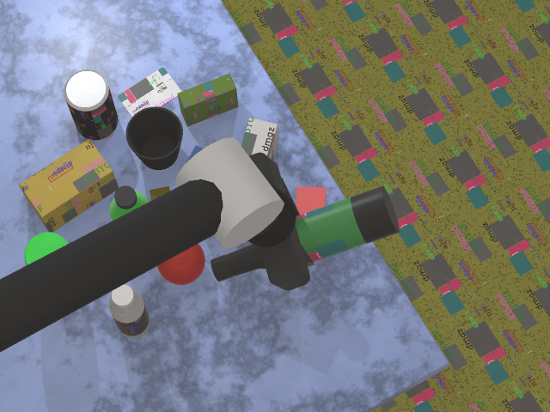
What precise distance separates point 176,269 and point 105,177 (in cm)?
17.5

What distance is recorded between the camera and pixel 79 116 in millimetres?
2119

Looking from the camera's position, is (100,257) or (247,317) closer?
(100,257)

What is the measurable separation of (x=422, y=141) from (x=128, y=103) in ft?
3.73

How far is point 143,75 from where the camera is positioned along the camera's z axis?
2.24m

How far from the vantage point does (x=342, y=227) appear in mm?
1722

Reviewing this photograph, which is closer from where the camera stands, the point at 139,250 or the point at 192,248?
the point at 139,250

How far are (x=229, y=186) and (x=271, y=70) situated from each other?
1848mm

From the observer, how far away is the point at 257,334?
2.10 meters

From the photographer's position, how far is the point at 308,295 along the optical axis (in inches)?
83.46

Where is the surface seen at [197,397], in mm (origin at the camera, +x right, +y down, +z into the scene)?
(-112, 276, 2072)

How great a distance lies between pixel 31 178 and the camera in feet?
6.91

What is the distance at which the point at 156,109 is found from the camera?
2141 millimetres

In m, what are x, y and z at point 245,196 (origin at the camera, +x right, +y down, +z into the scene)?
(-0.030, -0.010, 1.452)

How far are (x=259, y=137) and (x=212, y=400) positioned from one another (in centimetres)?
39.0

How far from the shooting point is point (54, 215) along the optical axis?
2.11 metres

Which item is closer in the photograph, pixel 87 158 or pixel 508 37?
pixel 87 158
